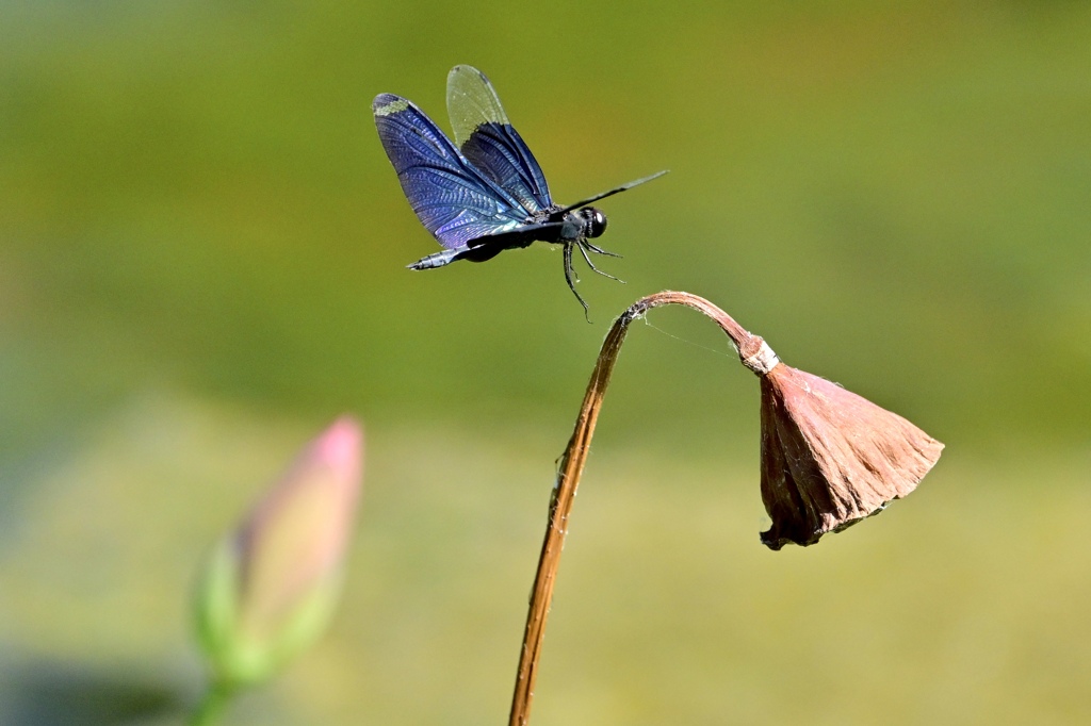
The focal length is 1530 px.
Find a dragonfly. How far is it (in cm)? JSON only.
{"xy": [483, 181], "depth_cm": 28.3}
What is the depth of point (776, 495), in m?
0.250
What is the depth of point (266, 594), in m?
0.252
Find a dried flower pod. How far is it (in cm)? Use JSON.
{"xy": [830, 457], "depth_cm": 24.3}
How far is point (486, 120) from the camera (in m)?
0.290
